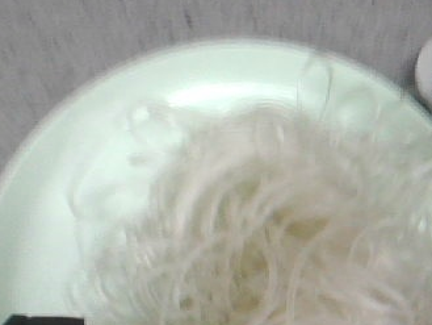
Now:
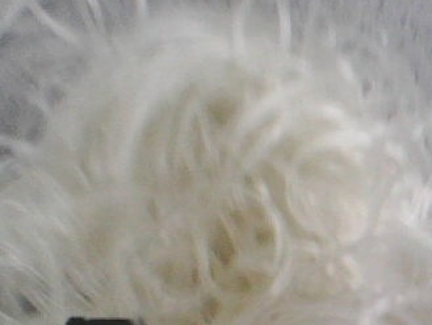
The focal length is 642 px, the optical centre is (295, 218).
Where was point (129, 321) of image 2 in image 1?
on the gripper
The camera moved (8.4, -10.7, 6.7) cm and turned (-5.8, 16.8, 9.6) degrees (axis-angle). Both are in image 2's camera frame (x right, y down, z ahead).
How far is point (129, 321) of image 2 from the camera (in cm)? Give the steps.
Match in image 1: it moves with the camera, so can't triangulate
Depth ≈ 10.7 cm
